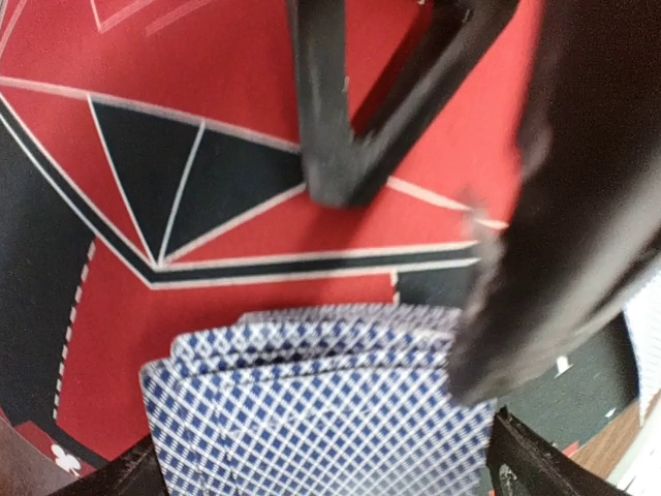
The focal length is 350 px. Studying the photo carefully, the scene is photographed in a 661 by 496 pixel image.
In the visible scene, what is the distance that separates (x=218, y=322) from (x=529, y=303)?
0.08 m

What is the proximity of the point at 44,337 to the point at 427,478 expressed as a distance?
12.7 cm

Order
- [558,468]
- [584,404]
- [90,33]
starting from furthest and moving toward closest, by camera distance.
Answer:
1. [584,404]
2. [90,33]
3. [558,468]

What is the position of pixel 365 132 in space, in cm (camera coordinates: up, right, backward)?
(3.0, 0.6, -8.0)

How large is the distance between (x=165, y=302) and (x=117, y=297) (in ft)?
0.06

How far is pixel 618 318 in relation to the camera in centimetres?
10.4

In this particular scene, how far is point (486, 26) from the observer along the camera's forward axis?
2.83 inches

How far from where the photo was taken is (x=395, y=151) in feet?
0.27

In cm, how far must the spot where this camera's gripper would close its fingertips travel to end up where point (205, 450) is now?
4.2

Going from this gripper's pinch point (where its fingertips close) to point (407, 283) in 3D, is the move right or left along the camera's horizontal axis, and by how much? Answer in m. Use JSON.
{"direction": "right", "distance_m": 0.018}

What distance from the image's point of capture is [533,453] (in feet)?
0.21

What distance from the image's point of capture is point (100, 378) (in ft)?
0.30

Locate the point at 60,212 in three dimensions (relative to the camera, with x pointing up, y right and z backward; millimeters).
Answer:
(14, -87, -84)

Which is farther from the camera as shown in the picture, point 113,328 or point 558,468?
point 113,328

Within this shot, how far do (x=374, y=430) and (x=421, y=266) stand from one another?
4.6 centimetres

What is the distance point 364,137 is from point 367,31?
36mm

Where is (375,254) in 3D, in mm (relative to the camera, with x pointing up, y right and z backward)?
(1, 9, -93)

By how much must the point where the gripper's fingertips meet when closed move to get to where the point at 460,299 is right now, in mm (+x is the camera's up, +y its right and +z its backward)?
(40, 34, -3)

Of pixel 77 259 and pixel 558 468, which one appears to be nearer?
pixel 558 468

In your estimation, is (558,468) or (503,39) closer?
(558,468)

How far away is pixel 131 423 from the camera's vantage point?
0.307 ft

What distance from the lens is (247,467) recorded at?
6.9 cm

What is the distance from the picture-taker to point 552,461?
6.0 centimetres

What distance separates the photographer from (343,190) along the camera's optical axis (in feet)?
0.27

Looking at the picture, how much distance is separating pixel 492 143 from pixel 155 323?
0.367 feet

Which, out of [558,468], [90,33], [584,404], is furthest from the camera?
[584,404]
